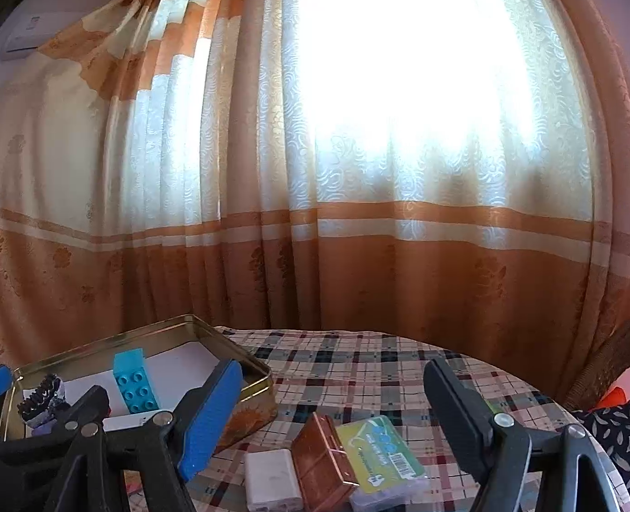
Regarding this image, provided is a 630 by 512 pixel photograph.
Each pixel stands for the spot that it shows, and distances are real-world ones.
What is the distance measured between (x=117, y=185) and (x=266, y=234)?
91.3 centimetres

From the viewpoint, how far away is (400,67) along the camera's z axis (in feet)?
1.391

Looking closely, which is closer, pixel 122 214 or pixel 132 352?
pixel 132 352

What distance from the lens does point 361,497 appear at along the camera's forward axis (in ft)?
0.405

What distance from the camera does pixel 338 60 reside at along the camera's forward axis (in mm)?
493

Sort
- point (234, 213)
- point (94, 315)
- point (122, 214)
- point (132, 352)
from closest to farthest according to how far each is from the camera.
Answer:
point (132, 352)
point (234, 213)
point (94, 315)
point (122, 214)

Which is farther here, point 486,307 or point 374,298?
point 374,298

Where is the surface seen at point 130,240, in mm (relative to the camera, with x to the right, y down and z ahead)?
(-819, -92, 1058)

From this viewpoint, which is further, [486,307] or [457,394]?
[486,307]

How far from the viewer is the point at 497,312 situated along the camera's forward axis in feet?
1.247

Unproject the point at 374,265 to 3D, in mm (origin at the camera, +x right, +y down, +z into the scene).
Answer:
(117, 18, 547)

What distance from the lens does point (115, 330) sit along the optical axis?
38.19 inches

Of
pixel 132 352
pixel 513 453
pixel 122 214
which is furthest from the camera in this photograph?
pixel 122 214

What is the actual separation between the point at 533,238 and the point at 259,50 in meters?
0.756

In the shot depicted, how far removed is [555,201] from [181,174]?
97.3 cm

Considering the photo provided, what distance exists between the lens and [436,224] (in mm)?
459

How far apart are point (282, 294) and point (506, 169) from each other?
53.3 centimetres

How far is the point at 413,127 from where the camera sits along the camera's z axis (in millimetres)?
433

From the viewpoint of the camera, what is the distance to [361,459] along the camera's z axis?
15.4 cm

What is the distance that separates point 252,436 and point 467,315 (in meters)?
0.399

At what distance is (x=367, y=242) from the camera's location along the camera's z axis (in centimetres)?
54.5

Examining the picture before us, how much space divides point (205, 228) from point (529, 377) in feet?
2.750

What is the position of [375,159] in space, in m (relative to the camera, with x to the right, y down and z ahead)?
(0.118, -0.195, 0.529)
